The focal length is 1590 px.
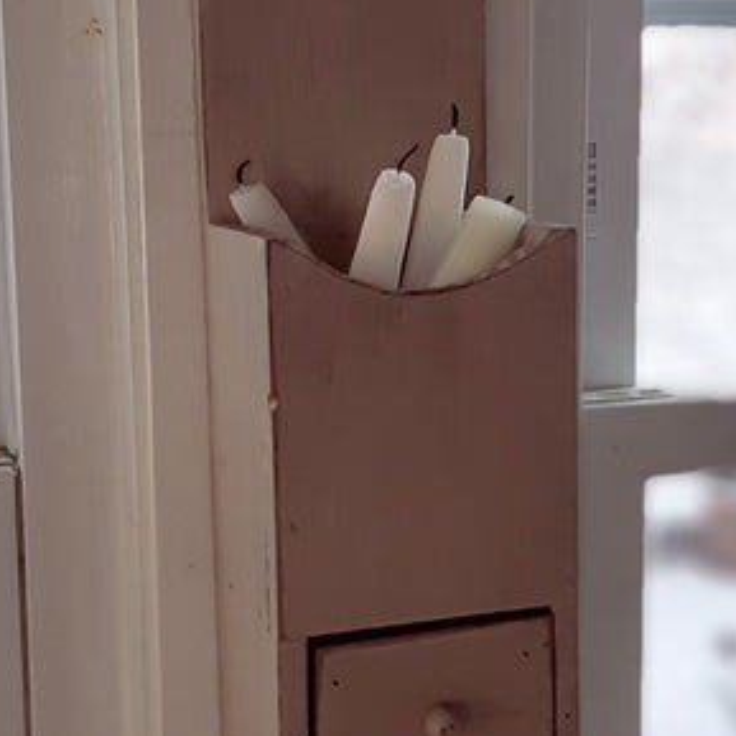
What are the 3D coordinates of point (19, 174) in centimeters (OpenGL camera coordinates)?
(-16, 9, -75)

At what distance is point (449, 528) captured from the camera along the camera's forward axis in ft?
2.24

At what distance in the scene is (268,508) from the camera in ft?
2.18

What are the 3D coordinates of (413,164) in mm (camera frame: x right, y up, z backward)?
(23, 100, -781)

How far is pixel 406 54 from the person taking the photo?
77cm

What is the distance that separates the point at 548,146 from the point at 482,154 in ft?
0.21

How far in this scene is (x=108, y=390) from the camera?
2.56 feet

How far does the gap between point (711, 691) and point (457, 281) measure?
463 millimetres

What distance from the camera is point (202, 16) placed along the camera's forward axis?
2.42ft

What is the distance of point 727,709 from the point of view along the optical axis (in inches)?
40.7

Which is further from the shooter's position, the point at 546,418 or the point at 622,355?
the point at 622,355

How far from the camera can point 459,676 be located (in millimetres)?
697

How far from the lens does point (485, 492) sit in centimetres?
69

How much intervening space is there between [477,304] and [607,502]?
0.28 metres

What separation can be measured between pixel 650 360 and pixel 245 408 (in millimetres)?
363

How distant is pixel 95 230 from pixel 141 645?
0.69 ft

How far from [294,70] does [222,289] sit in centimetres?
12

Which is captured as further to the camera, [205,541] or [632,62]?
[632,62]

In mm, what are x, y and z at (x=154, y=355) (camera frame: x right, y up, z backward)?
(-102, 6, -758)

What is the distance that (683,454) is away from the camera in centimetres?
94
